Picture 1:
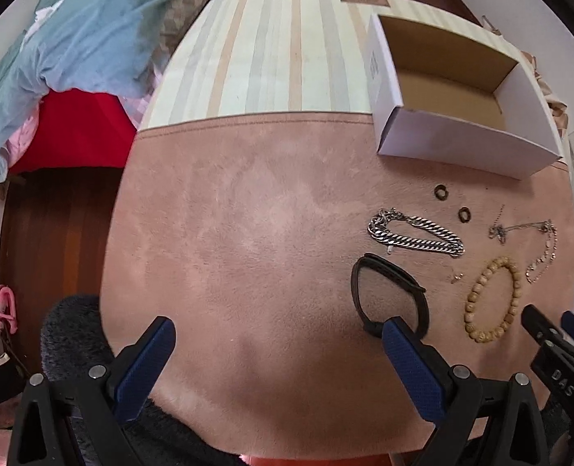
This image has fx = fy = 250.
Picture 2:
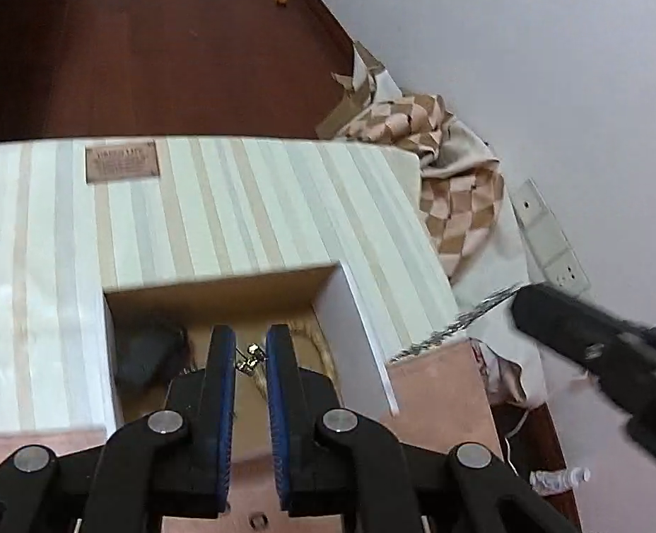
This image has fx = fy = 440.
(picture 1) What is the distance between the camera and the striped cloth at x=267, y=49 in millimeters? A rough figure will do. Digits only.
234
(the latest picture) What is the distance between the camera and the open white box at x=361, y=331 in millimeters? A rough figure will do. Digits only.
305
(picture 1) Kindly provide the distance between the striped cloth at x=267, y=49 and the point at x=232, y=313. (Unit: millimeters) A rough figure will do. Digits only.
282
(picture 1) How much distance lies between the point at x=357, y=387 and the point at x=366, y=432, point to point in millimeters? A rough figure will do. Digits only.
53
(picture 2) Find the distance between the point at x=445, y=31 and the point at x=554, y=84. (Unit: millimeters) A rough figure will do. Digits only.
368
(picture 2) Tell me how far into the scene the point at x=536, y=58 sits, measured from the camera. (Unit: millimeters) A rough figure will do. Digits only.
749
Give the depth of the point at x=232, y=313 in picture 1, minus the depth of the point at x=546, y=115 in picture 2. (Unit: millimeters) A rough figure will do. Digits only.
-578
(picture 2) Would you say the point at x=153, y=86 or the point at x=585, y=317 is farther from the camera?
point at x=153, y=86
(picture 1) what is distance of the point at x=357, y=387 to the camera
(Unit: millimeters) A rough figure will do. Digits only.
172
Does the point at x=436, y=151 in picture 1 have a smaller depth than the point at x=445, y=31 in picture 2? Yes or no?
yes
